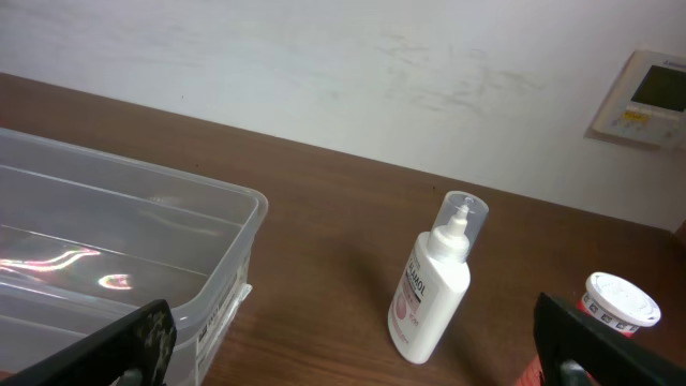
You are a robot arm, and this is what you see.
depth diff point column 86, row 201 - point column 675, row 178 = -276 mm
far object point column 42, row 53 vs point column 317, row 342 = point column 42, row 53
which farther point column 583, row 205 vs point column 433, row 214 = point column 583, row 205
